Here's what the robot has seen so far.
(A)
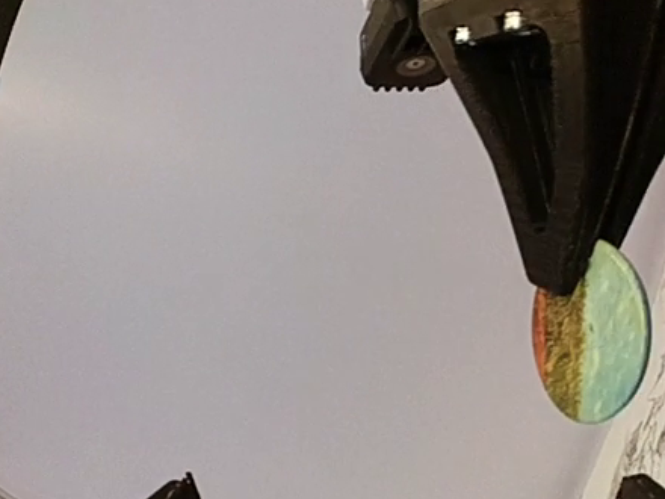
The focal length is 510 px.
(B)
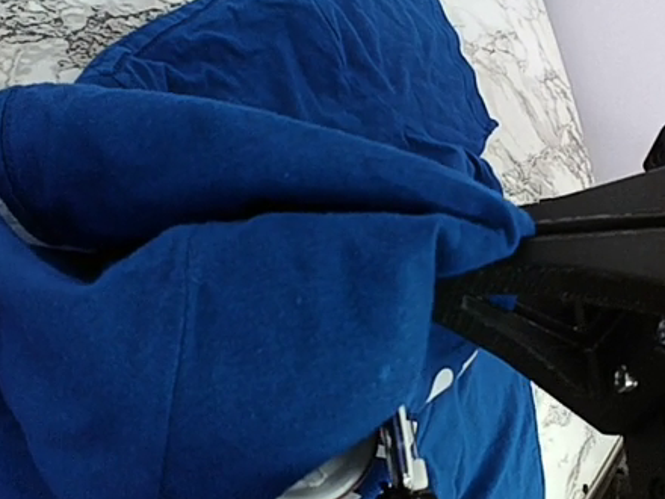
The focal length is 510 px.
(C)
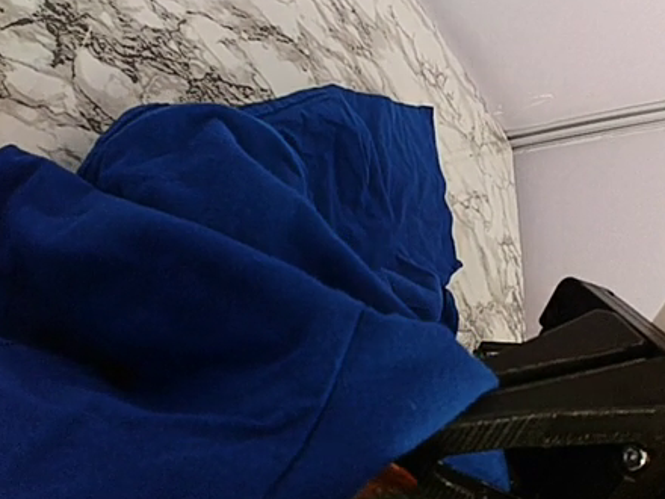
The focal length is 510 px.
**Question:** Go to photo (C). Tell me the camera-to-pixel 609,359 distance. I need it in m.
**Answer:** 0.108

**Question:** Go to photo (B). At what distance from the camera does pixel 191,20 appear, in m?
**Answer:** 0.217

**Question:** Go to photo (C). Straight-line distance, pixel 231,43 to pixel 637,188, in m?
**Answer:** 0.750

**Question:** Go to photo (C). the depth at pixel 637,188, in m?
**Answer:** 0.756

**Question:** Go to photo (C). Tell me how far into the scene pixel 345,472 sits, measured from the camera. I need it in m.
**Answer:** 0.080

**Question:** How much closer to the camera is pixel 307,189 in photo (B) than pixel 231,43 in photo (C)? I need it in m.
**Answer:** 0.170

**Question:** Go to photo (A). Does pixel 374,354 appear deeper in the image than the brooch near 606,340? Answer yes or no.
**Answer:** yes

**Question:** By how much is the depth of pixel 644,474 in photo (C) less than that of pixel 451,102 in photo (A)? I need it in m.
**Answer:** 0.435

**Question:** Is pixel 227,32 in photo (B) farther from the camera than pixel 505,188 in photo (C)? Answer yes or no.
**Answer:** no

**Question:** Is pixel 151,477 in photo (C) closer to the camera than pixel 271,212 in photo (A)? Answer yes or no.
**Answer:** yes

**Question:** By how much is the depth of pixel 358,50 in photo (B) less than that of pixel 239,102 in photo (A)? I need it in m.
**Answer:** 0.279

